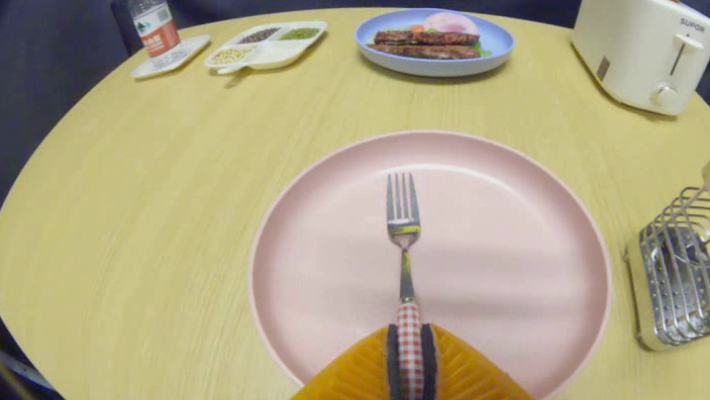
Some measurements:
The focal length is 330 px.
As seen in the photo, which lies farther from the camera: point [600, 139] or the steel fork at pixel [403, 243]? Probably point [600, 139].
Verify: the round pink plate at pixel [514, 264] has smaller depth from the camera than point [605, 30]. Yep
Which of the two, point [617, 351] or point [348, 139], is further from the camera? Point [348, 139] is farther.
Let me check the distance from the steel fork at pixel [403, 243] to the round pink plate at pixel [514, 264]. roughly 2.6 inches
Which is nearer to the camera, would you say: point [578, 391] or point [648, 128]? Point [578, 391] sits closer.
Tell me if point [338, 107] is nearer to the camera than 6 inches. Nope
